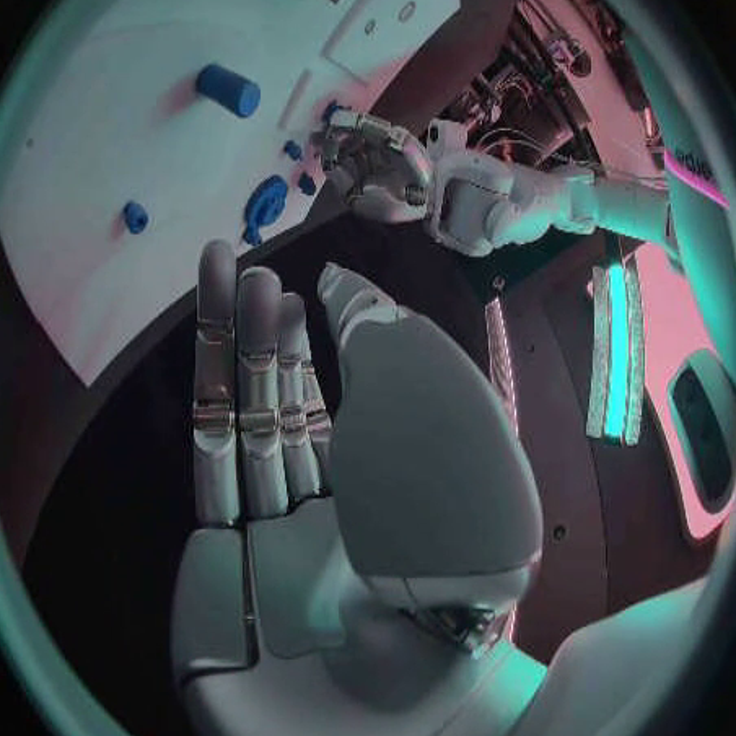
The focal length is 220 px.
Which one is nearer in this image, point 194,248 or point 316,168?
point 194,248

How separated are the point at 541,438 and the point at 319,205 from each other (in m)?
1.853

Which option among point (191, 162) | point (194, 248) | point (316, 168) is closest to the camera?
point (191, 162)

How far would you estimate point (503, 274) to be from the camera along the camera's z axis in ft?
7.544

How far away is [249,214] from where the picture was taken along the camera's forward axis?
0.204 metres

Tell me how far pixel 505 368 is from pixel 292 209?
2.162m

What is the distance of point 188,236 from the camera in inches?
5.81

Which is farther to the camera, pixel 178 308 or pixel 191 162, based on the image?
pixel 178 308

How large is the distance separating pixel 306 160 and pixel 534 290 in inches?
107.33

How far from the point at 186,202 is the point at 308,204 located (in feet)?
0.874

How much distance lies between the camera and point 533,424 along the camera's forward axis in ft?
4.778

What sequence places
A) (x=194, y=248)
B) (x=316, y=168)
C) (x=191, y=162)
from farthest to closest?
(x=316, y=168), (x=194, y=248), (x=191, y=162)

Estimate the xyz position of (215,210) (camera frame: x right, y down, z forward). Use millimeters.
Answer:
(-146, -122, 160)

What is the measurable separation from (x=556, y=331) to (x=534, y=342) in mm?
232

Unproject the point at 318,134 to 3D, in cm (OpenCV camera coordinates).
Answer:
(-5.7, -22.2, 20.0)

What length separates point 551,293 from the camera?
1.836m

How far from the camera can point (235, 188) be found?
0.532ft

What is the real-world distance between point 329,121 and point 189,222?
0.165 meters

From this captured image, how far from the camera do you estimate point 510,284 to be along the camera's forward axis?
2.312 m

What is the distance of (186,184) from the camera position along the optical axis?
0.106m

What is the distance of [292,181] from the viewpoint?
244 mm

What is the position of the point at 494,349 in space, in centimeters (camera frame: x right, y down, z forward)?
(133.9, -15.7, 211.7)
